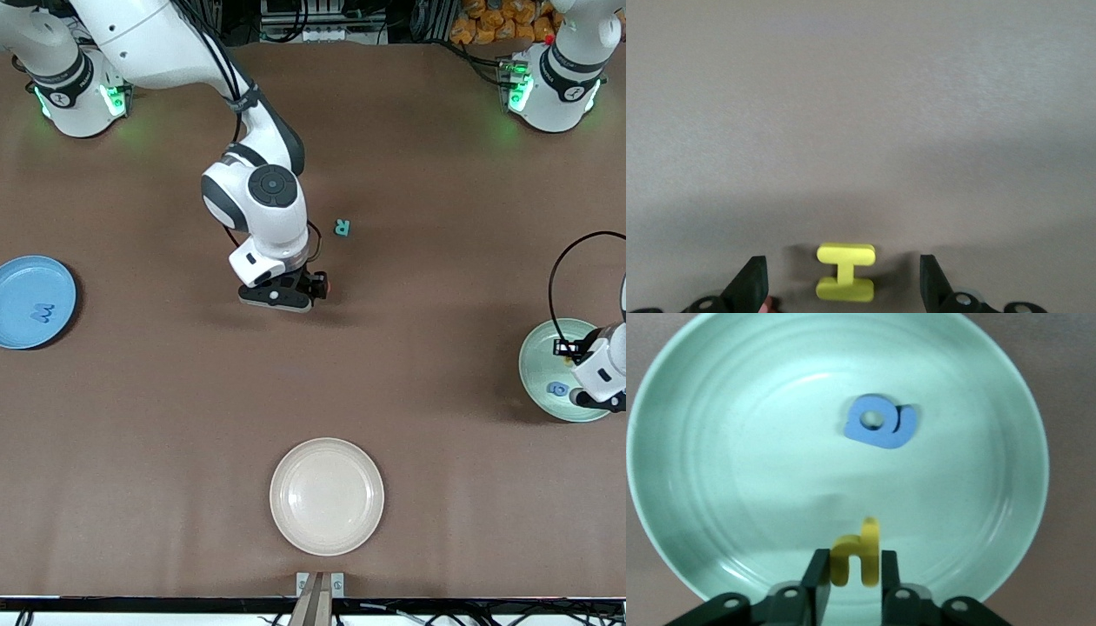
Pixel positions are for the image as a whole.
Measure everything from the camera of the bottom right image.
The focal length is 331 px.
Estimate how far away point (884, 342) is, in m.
0.150
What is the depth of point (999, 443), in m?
0.164
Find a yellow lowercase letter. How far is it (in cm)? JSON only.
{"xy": [870, 553], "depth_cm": 15.3}
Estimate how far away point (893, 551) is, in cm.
15.7
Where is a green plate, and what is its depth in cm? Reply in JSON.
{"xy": [677, 502], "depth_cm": 17.2}
